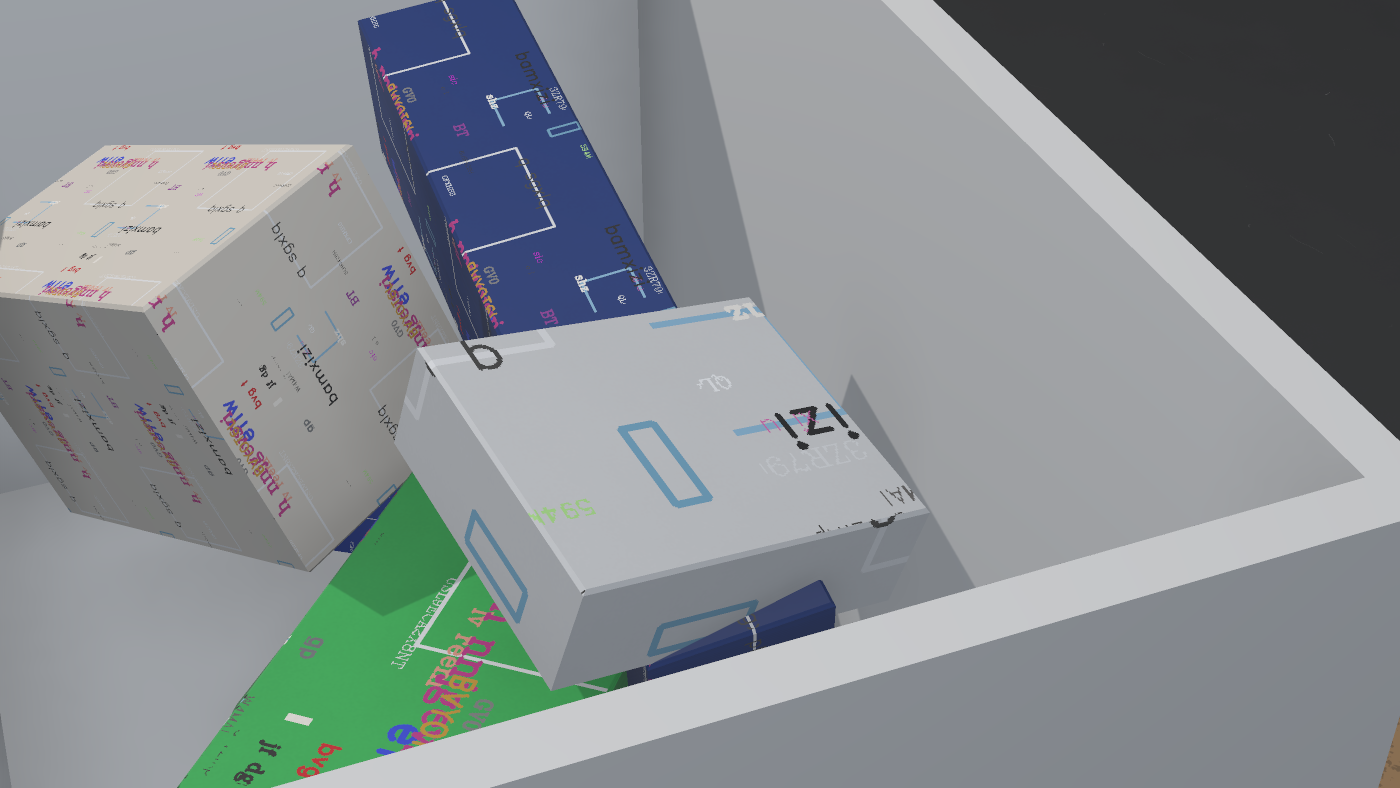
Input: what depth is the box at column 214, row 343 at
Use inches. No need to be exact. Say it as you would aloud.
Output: Seventeen inches
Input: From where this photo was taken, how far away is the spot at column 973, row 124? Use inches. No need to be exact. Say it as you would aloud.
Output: Seventeen inches
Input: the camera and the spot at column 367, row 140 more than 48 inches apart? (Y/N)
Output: N
